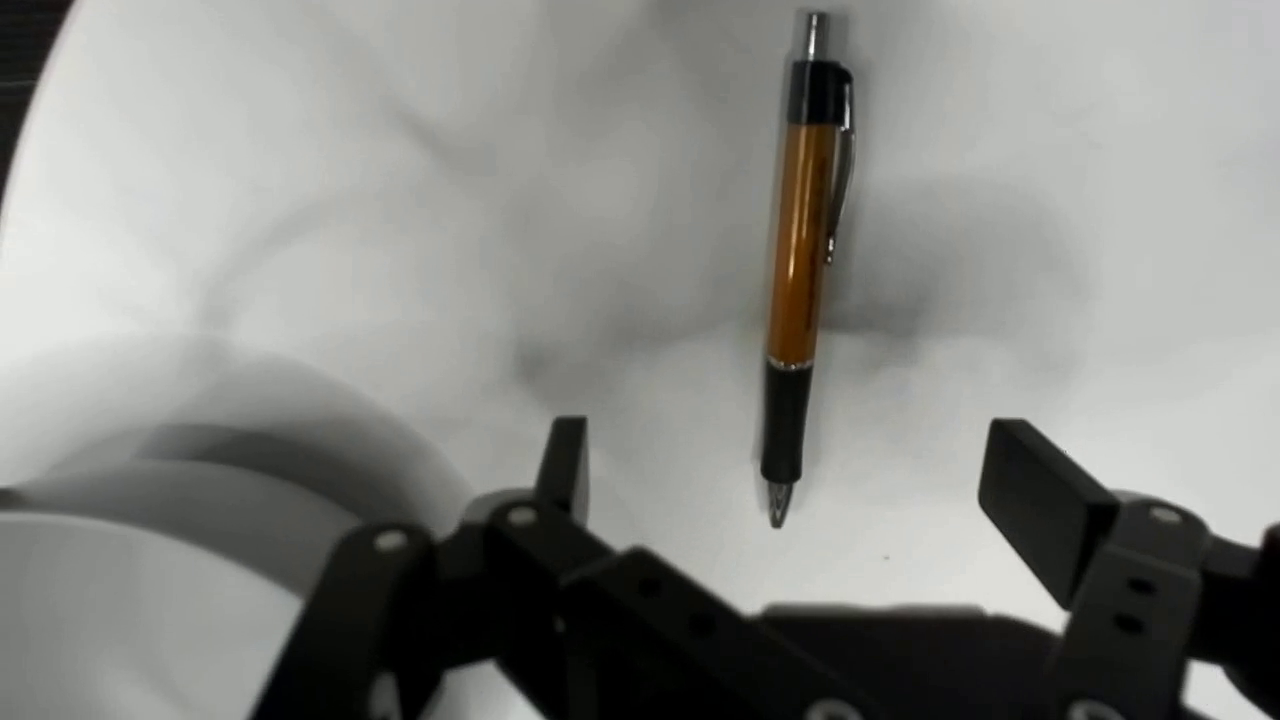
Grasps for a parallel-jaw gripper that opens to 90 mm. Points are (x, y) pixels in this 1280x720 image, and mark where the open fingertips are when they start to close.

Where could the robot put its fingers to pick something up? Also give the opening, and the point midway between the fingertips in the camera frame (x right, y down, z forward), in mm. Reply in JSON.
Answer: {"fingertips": [[743, 293], [844, 301]], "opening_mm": 27, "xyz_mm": [40, -18, 198]}

